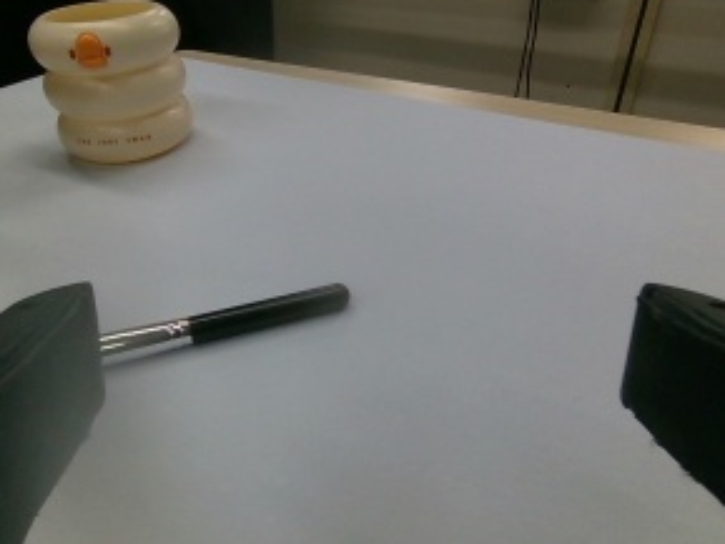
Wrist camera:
### depth from camera for the brush at [234, 317]
Round it. Answer in a sentence.
The camera sees the brush at [234, 317] at a depth of 23 centimetres.

### 20 centimetres: is the surface at [161, 141] farther than that from the camera? (Y/N)
Y

### Distance between the surface at [267, 537] and the brush at [234, 317] please
Round it. Reply in plain English.
Straight-line distance, the surface at [267, 537] to the brush at [234, 317]: 10 centimetres.

### How far off is the surface at [71, 540] from whoever took this picture? Round it. Answer in a sentence.
The distance from the camera to the surface at [71, 540] is 16 centimetres.

### Where along the depth axis is the surface at [267, 537], counting from the camera? Round it. Answer in a sentence.
The surface at [267, 537] appears at a camera distance of 17 centimetres.

### please estimate depth for the surface at [721, 114]
Round it. Tell me briefly.
The depth at the surface at [721, 114] is 132 centimetres.

### distance from camera to the surface at [583, 119]? Round it. Answer in a sentence.
From the viewpoint of this photo, the surface at [583, 119] is 49 centimetres away.

### Range to the surface at [81, 99]? Round it. Tell me briefly.
The surface at [81, 99] is at a depth of 35 centimetres.

